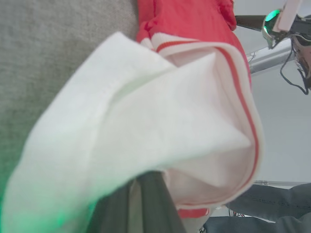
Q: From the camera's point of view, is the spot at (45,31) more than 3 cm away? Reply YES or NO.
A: YES
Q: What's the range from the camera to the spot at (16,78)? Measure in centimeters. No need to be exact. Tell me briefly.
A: In camera coordinates, the spot at (16,78) has a depth of 5 cm.
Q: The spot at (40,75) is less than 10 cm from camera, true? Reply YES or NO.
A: YES
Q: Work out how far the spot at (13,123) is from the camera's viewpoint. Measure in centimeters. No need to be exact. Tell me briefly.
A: Seen from the camera, the spot at (13,123) lies at a depth of 5 cm.
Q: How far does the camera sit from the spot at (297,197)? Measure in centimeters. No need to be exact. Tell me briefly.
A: The spot at (297,197) sits 76 cm from the camera.
